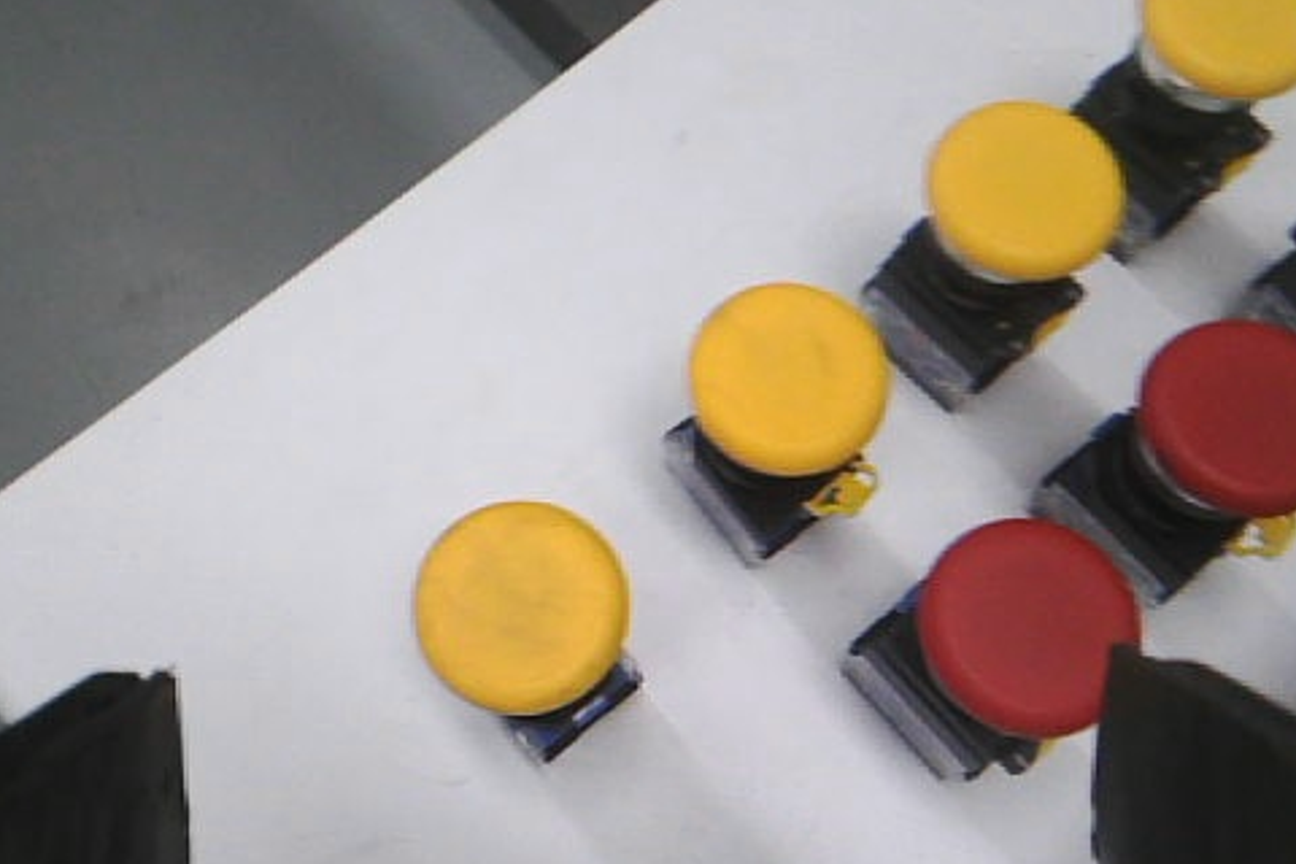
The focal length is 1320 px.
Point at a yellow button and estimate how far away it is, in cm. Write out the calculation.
Location: (519, 587)
Edges: (414, 608), (627, 608)
Apparent span = 627 - 414 = 213 px
True span ≈ 3.7 cm
Depth = focal length * true span / apparent span = 1320 * 3.7 / 213 = 22.9 cm
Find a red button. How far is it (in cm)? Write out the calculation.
Location: (1024, 614)
Edges: (976, 715), (1073, 534)
Apparent span = sqrt((1073 - 976)^2 + (715 - 534)^2) = 205 px
True span ≈ 3.7 cm
Depth = focal length * true span / apparent span = 1320 * 3.7 / 205 = 23.8 cm
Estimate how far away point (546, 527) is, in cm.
23.6
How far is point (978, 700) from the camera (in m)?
0.228
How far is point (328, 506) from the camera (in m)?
0.314
